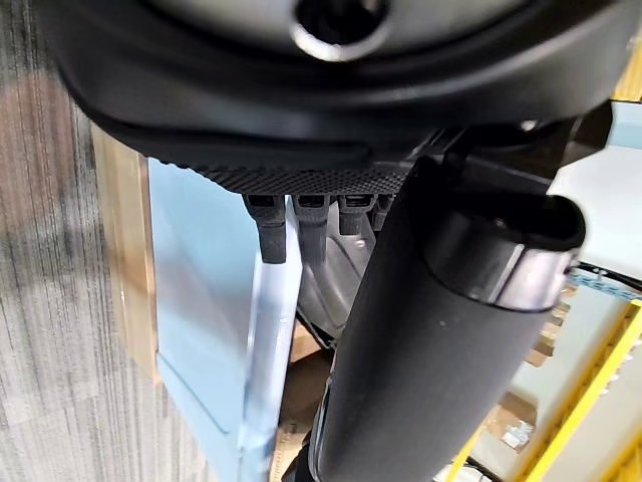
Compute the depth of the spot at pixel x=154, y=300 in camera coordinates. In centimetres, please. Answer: I'd estimate 46.6 centimetres.
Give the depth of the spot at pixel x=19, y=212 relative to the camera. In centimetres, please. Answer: The depth is 42.4 centimetres.
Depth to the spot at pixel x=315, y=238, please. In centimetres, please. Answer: Looks like 19.0 centimetres.
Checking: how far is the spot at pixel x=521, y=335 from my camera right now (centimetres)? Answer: Close to 5.8 centimetres.
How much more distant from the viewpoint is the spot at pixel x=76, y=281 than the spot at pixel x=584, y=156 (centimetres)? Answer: My estimate is 44.7 centimetres.
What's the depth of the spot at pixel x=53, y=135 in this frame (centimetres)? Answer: Roughly 42.1 centimetres.
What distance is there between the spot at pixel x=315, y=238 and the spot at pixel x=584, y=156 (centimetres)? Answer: That's roughly 14.5 centimetres.
